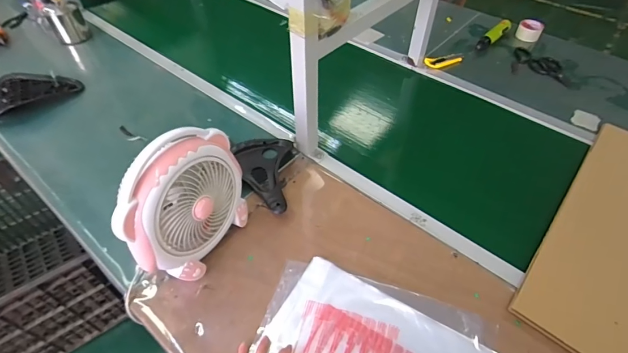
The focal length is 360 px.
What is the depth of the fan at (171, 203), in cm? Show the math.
Edges: (186, 126), (187, 281)
Actual size across the line of sight ≈ 28.5 cm
Size in the image = sqrt((187 - 186)^2 + (281 - 126)^2) = 155 px
Depth = focal length * actual size / size in the image = 360 * 28.5 / 155 = 66.2 cm
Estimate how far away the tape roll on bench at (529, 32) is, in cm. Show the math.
Edges: (517, 26), (540, 35)
Actual size across the line of sight ≈ 8.7 cm
Size in the image = sqrt((540 - 517)^2 + (35 - 26)^2) = 25 px
Depth = focal length * actual size / size in the image = 360 * 8.7 / 25 = 125.3 cm
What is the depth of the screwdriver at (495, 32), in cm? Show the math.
Edges: (475, 48), (510, 21)
Actual size across the line of sight ≈ 15.8 cm
Size in the image = sqrt((510 - 475)^2 + (48 - 21)^2) = 44 px
Depth = focal length * actual size / size in the image = 360 * 15.8 / 44 = 129.3 cm
